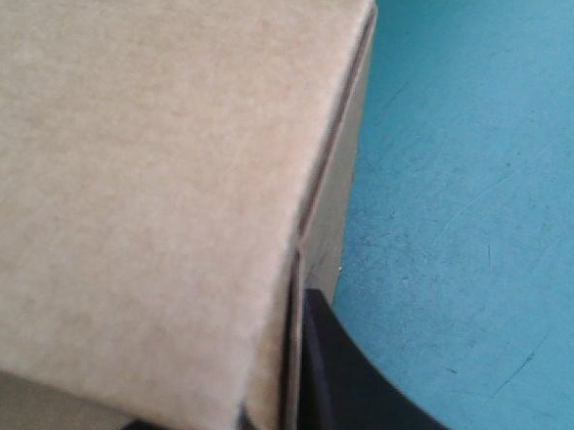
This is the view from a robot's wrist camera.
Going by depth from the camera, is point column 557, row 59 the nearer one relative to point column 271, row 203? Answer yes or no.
no
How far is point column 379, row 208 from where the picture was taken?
around 11.2 in
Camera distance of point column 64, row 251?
around 3.2 in
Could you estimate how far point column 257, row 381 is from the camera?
around 3.1 in
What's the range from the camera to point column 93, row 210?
around 3.3 in
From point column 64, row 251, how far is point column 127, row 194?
around 0.6 in
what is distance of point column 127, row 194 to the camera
around 3.4 in
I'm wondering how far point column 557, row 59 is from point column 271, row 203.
around 11.8 in
